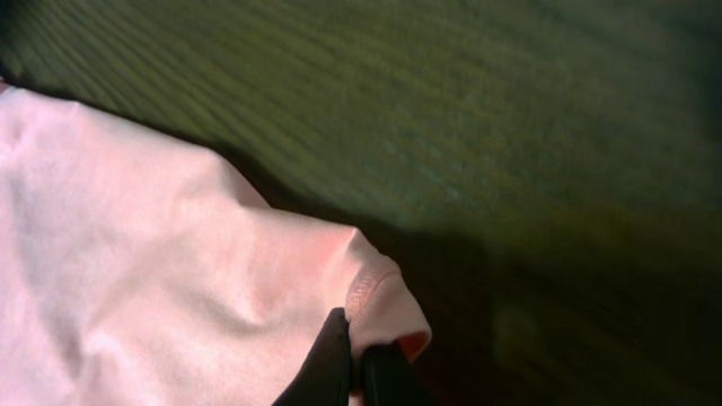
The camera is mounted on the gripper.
What distance separates point x=672, y=100 from the camera? [metres] Leave out the unit. 0.099
Is it point x=126, y=229 or point x=260, y=227 that's farther from the camera? point x=126, y=229
From the camera, how far is point x=441, y=20? [metres] Leave out the unit. 0.125
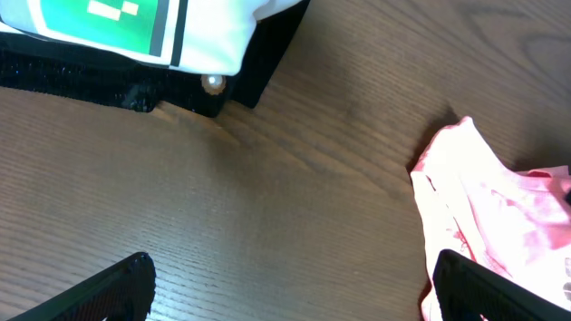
What distance separates point x=189, y=125 from the camera? [metres] Leave out the unit. 0.270
Is it point x=338, y=94 or point x=90, y=213 that's farther from the camera? point x=338, y=94
From the camera, how far is point x=150, y=29? [metres] Leave out the unit. 0.194
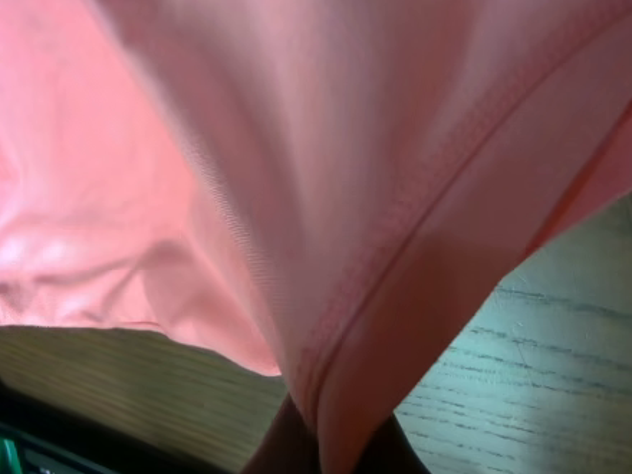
What distance separates point x=121, y=12 from the camera? [metres] Leave out the unit. 0.191
Is it point x=107, y=152 or point x=186, y=119 that's farther from the camera? point x=107, y=152
From the camera, how far is point x=170, y=72? [metres] Leave out the unit. 0.189
